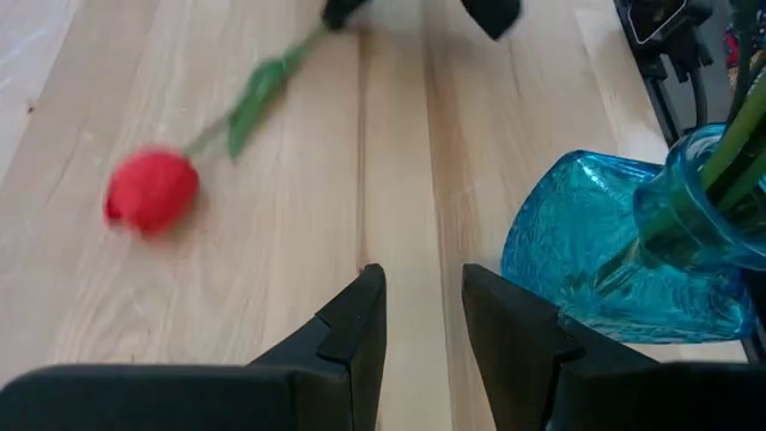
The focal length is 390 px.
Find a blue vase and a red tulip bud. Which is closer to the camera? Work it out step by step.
Blue vase: pixel (650, 286), depth: about 12.6 cm
Red tulip bud: pixel (152, 190), depth: about 19.1 cm
Comparison: 12.6 < 19.1
Answer: blue vase
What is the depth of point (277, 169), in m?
0.231
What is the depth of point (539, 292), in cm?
15.7
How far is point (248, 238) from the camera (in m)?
0.212
